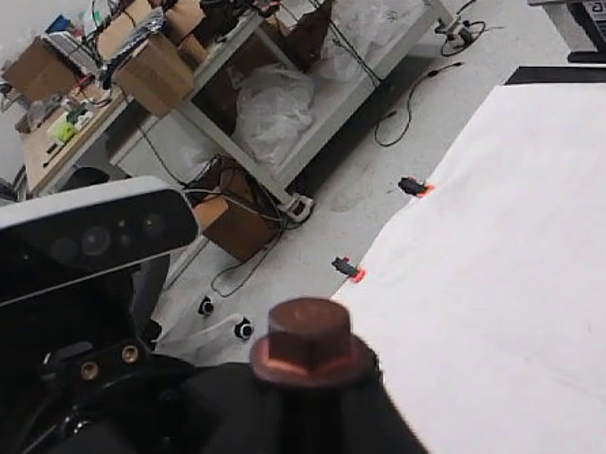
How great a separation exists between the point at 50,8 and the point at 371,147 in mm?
2065

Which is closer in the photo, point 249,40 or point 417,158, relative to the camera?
point 417,158

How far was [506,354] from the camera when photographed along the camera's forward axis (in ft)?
1.810

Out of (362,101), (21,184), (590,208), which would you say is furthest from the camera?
(21,184)

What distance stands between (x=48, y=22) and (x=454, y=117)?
2.361 meters

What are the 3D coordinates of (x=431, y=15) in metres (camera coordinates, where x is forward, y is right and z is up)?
(2.395, 0.465, 0.765)

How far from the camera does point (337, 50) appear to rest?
8.388 feet

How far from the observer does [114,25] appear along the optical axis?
2439mm

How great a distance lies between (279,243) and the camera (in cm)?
238.8

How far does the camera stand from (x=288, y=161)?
2.391m

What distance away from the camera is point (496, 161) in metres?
0.719

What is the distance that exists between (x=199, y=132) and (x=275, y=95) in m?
0.313

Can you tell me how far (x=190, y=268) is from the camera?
109.33 inches

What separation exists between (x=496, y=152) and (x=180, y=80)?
146.3cm

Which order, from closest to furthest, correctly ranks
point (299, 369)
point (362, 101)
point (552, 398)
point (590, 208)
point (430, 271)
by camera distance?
point (299, 369) < point (552, 398) < point (590, 208) < point (430, 271) < point (362, 101)

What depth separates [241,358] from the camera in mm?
2094

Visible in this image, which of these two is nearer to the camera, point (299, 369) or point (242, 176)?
point (299, 369)

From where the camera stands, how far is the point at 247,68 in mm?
2564

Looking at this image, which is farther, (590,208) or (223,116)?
(223,116)

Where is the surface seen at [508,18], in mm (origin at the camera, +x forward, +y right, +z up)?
(2242, 696, 706)

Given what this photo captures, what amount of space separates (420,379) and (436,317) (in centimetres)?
6.5

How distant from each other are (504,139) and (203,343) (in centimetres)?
173.8

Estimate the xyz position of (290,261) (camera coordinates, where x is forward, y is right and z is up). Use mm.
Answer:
(2257, -44, -117)
